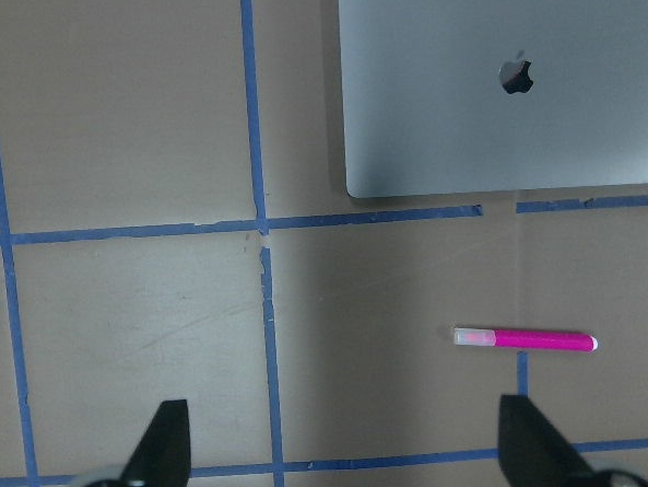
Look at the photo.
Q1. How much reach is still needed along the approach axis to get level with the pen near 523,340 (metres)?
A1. Approx. 0.305 metres

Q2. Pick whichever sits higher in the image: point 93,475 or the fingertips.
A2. The fingertips

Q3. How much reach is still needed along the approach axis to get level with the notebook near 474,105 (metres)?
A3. Approx. 0.306 metres

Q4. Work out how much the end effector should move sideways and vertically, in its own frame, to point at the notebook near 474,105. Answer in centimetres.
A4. 14.2 centimetres to the right and 13.3 centimetres up

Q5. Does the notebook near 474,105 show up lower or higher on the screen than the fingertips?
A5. Higher

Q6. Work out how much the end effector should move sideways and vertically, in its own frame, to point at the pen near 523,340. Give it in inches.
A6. 7.7 inches to the right and 3.3 inches down

